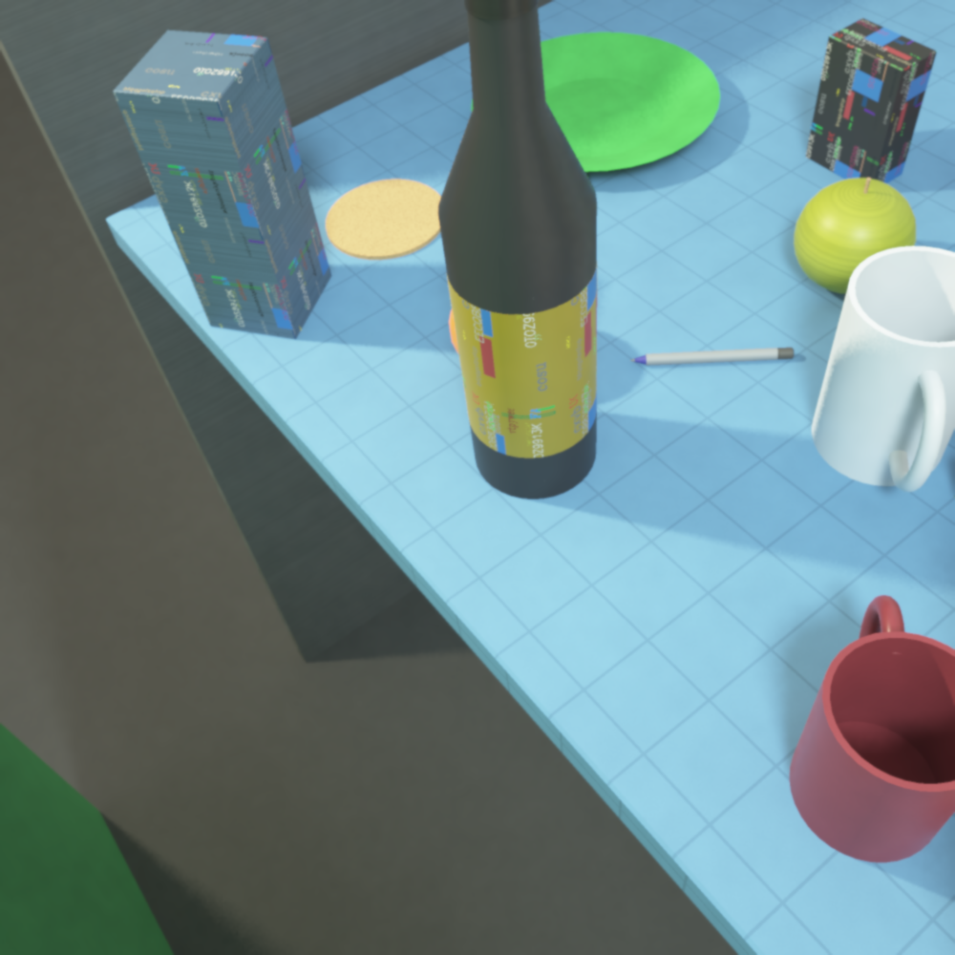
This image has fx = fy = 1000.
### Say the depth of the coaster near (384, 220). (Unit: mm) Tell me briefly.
770 millimetres from the camera.

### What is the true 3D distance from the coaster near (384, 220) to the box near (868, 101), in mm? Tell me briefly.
359 millimetres or so.

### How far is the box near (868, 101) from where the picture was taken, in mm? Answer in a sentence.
It's 699 millimetres away.

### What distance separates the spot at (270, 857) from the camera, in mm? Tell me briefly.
Maybe 1276 millimetres.

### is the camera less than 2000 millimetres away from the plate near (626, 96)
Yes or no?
yes

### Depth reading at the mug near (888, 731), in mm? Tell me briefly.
Roughly 487 millimetres.

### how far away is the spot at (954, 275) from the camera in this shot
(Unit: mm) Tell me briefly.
Somewhere near 536 millimetres.

